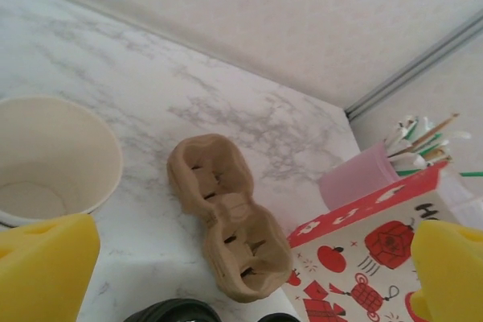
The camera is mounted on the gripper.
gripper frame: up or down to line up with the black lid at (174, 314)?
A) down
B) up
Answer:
A
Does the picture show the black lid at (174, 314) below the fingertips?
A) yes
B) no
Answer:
A
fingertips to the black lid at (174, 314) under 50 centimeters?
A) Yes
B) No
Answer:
A
